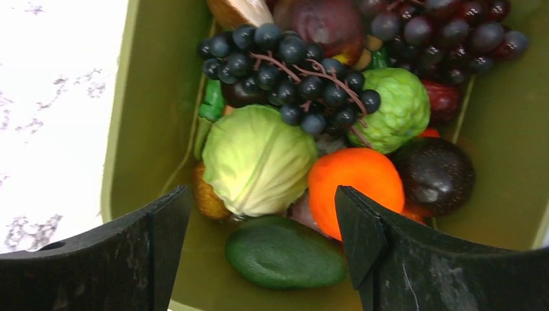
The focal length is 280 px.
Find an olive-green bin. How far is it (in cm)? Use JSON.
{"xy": [500, 132], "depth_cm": 21.1}
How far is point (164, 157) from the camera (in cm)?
24.4
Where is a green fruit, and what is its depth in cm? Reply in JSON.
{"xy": [279, 253], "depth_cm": 20.5}
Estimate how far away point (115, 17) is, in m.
0.347
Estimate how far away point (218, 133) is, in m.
0.226
